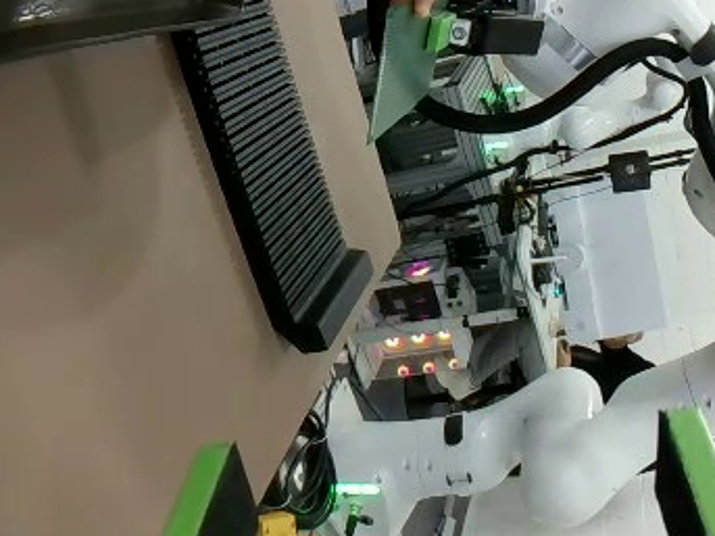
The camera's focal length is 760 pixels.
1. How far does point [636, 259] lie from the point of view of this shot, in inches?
About 103.3 inches from the camera.
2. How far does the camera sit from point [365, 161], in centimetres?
That's 102.8 centimetres.
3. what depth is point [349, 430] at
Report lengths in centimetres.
Maybe 106.1 centimetres.
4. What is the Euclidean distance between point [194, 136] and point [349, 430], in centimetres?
It comes to 55.4 centimetres.
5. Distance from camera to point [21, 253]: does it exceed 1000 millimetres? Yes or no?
no
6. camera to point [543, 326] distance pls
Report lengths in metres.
2.710 metres, roughly.
